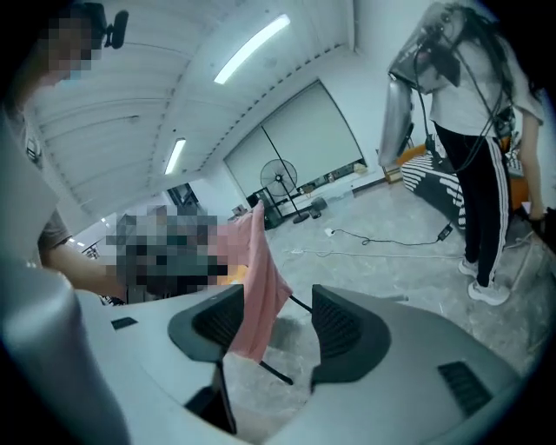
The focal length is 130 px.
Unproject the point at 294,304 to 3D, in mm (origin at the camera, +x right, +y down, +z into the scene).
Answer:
(156, 720, 1025)

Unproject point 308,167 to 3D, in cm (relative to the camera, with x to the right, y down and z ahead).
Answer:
(79.1, -130.4, 300.2)

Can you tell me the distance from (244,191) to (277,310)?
400.1 cm

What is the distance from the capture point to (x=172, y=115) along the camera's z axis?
1.498 meters

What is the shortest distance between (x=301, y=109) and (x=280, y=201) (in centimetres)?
239.5

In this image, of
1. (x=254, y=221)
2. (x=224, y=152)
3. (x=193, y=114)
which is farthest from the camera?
(x=224, y=152)

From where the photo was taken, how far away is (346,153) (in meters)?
2.498

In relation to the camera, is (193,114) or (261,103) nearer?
(193,114)

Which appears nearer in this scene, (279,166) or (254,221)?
(254,221)

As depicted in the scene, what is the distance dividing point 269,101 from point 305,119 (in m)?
0.962

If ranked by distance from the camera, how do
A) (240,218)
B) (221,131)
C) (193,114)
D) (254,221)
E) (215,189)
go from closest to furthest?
1. (254,221)
2. (240,218)
3. (193,114)
4. (221,131)
5. (215,189)

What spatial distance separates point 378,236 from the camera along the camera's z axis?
1.152 m

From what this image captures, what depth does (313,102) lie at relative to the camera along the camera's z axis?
2.253m

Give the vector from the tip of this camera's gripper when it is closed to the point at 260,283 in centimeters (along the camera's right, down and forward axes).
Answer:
(-6.7, 24.1, 47.8)

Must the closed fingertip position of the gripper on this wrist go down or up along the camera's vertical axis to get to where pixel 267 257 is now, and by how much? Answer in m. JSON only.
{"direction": "down", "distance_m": 0.136}

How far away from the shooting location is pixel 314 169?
9.733 ft

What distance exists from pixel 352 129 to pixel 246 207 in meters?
3.607

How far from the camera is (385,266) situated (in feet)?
2.734

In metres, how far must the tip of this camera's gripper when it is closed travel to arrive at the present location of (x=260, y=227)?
0.588

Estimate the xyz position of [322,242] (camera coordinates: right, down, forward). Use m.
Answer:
(0.610, 0.282, 1.658)

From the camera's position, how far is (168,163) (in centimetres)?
227.2

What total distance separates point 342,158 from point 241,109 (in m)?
2.581

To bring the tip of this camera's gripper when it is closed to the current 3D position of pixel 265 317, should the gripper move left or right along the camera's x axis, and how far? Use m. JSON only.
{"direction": "left", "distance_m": 0.047}

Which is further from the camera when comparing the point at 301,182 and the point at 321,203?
the point at 301,182

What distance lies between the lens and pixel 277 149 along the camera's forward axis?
10.302 ft

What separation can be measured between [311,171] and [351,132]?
1.255m

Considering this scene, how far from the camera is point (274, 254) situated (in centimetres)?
211.1
